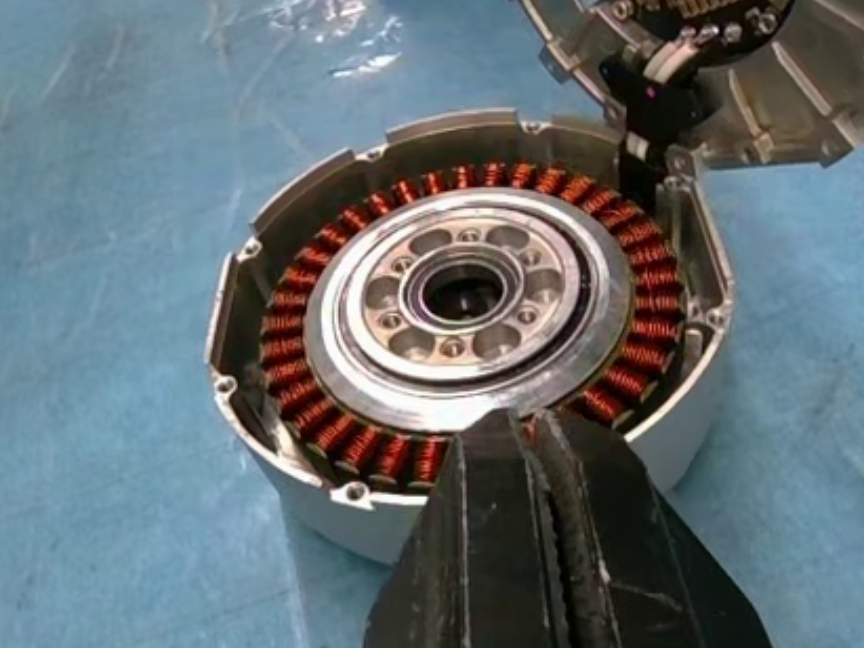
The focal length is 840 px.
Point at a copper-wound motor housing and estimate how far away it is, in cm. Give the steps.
Location: (345, 432)
Endpoints: (214, 390), (725, 258)
Span in pixels = √((725 - 214)² + (390 - 258)²) = 528 px
True span ≈ 9.2 cm
Depth = focal length · true span / span in pixels = 840 · 9.2 / 528 = 14.6 cm
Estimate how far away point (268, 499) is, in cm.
17.7
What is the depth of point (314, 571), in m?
0.164
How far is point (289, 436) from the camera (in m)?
0.150
